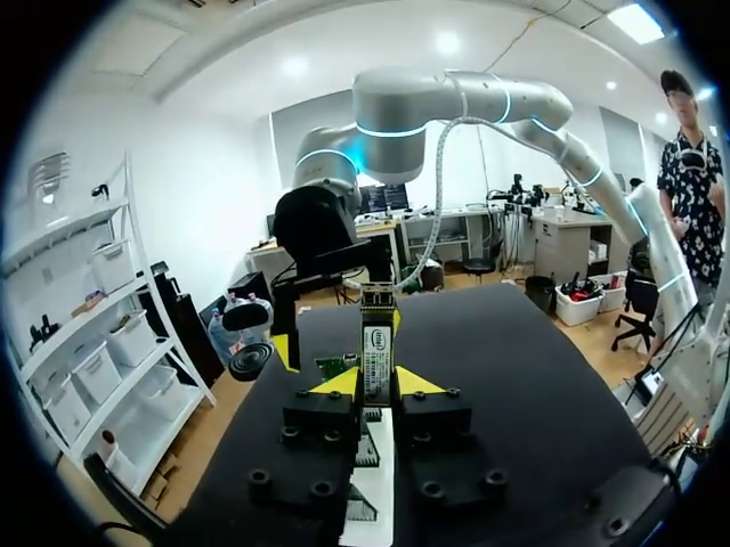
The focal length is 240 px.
The distance between the camera and the point at x=237, y=244 comes out to 8 ft.
The depth of the point at x=554, y=170 is 8 ft.
The additional distance from the camera to the point at x=451, y=207, beyond the point at x=226, y=285, is 2 ft.
Of the point at x=199, y=353 and the point at x=422, y=120, the camera is farther from the point at x=199, y=353.
